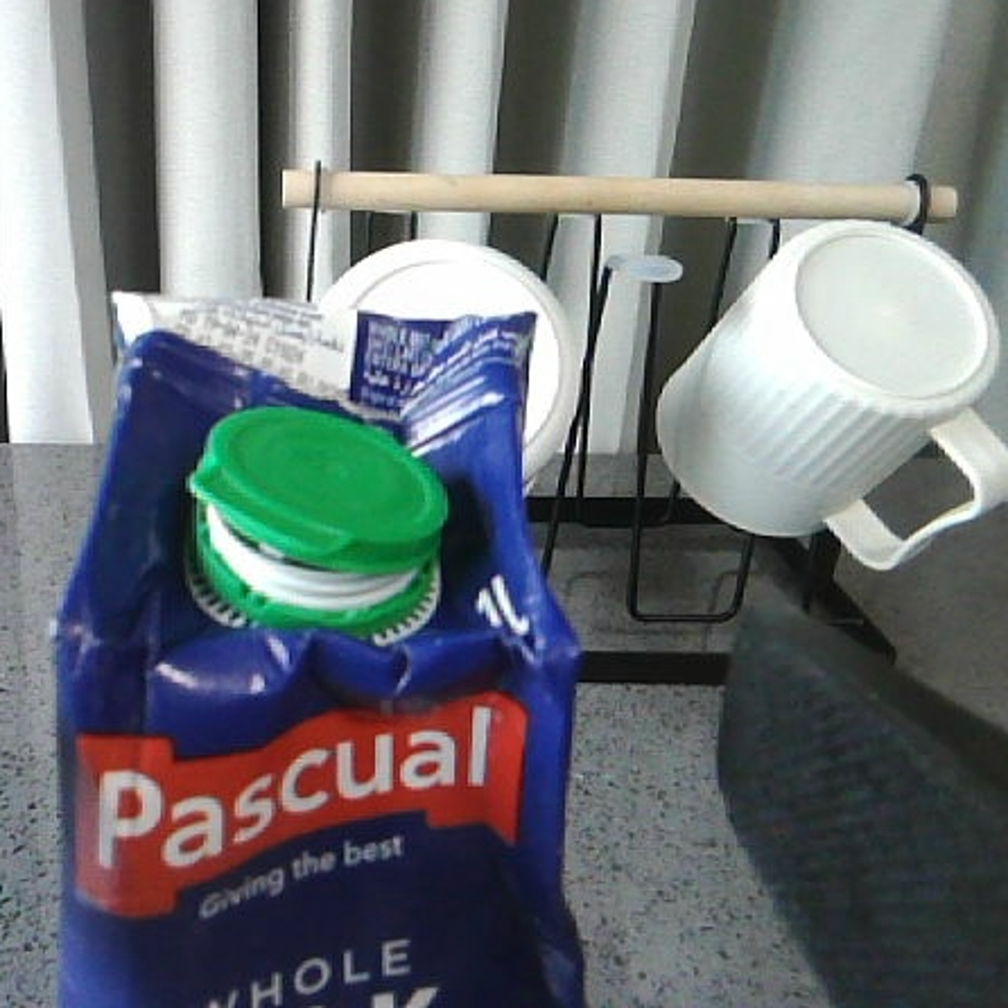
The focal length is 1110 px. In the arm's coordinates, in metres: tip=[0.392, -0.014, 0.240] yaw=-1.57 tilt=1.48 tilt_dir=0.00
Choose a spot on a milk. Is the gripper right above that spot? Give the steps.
Milk: pixel (328, 807)
Spot straight below the gripper: (323, 904)
Error right in the picture ≈ 0.000 m
Error up in the picture ≈ 0.006 m
Picture right, in the arm's axes = (cos(yaw), sin(yaw)) = (cos(-1.57), sin(-1.57)) = (0.001, -1.000)
Picture up, in the arm's axes = (-sin(yaw), cos(yaw)) = (1.000, 0.001)
Move = error right × picture right + error up × picture up = 0.000 × (0.001, -1.000) + 0.006 × (1.000, 0.001) = (0.006, 0.000) m
Goal = tip + move = (0.392, -0.014) + (0.006, 0.000) = (0.398, -0.014) m
Distance to move = √(0.006² + 0.000²) = 0.006 m
Lined up (within 0.02 m)? 0.006 < 0.02, so yes
